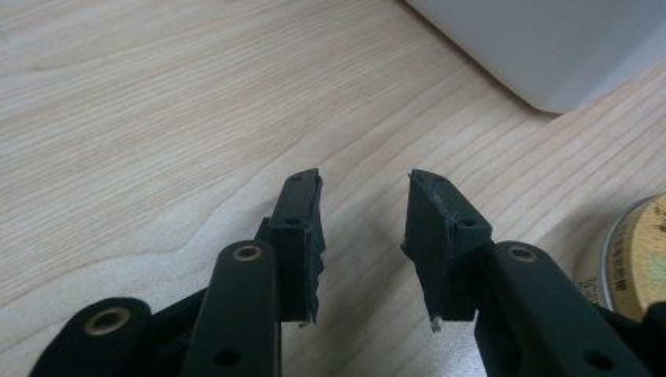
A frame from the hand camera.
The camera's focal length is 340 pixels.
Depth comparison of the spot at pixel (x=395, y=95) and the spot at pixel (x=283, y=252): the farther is the spot at pixel (x=395, y=95).
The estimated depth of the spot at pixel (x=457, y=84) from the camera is 15 centimeters.
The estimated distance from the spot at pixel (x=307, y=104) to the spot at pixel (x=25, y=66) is 13 centimeters.
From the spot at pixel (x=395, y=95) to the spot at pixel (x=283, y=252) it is 10 centimeters.
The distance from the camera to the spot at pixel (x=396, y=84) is 15 centimeters.
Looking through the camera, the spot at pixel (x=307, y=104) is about 14 centimeters away.
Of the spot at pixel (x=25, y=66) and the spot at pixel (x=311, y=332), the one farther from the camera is the spot at pixel (x=25, y=66).
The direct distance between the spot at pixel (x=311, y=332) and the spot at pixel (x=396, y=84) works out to 10 centimeters.
